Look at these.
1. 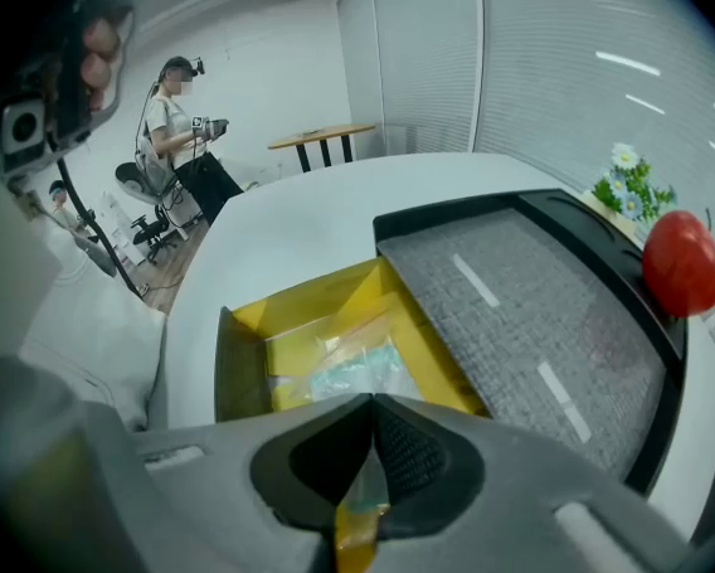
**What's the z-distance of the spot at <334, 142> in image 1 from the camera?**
251.9 cm

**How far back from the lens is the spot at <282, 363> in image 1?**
14.1 cm

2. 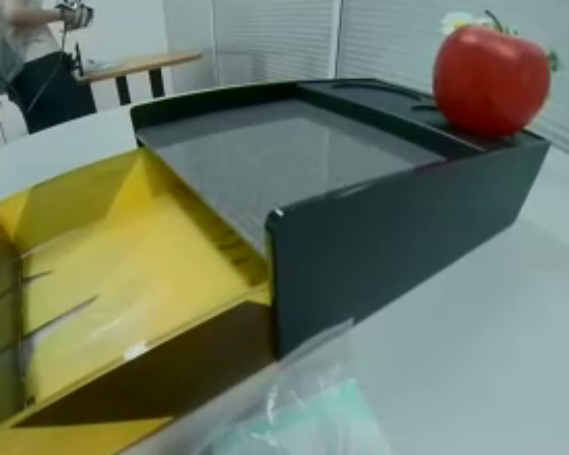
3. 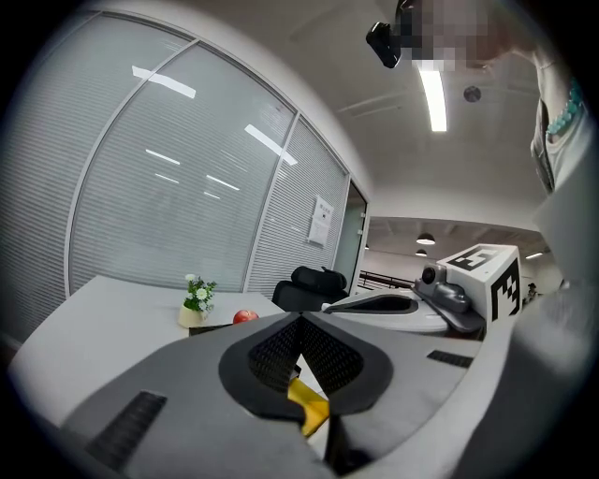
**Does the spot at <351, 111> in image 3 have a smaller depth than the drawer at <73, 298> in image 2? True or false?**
false

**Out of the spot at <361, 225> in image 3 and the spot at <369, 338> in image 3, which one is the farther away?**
the spot at <361, 225> in image 3

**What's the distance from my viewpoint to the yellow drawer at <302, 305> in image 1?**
14.5 cm

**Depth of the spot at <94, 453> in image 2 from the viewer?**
9.0 cm

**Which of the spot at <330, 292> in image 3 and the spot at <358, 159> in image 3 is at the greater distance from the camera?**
the spot at <358, 159> in image 3

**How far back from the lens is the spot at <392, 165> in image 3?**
260.8 cm

